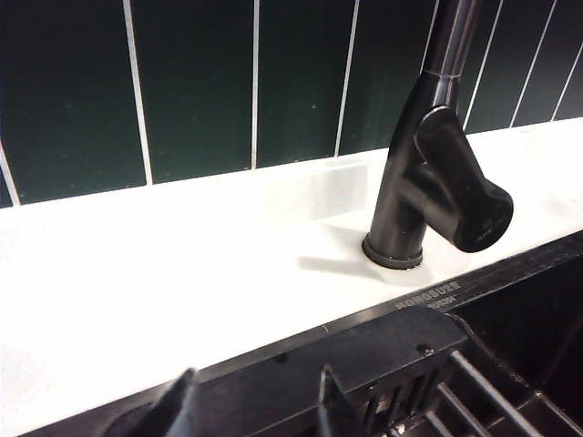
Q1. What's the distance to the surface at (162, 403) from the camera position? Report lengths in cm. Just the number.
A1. 8.3

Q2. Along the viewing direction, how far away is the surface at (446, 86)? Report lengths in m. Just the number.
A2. 0.254

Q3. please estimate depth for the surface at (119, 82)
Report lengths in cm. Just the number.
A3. 24.2

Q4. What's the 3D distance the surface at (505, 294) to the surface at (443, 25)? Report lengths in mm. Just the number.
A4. 196

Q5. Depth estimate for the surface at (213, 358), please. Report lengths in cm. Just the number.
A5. 23.6

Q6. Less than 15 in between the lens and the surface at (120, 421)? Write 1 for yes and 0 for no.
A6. 1

